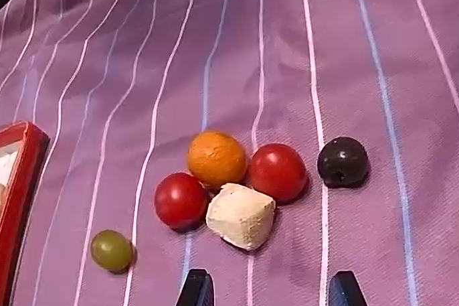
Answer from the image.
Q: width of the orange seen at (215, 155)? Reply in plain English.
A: Best guess: 0.036 m.
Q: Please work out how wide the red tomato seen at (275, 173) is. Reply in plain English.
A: Best guess: 0.033 m.
